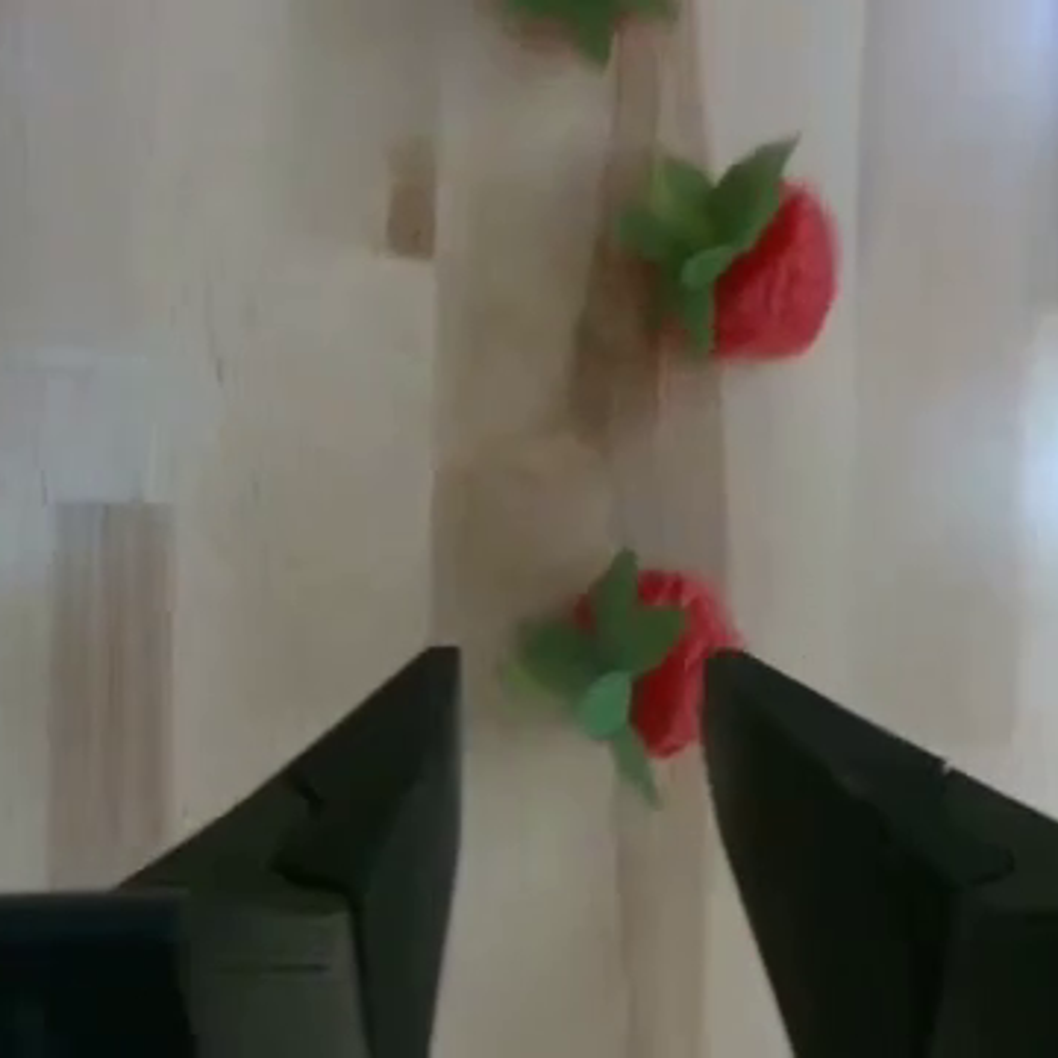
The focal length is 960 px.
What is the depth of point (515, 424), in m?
0.177
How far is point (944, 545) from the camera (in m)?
0.203
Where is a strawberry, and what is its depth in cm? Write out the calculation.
Location: (733, 236)
Edge pixels: (655, 268), (835, 241)
Size in the image = sqrt((835 - 655)**2 + (268 - 241)**2) = 182 px
Physical size ~ 3.0 cm
Depth = focal length * physical size / size in the image = 960 * 3.0 / 182 = 15.8 cm
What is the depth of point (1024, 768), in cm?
21.4
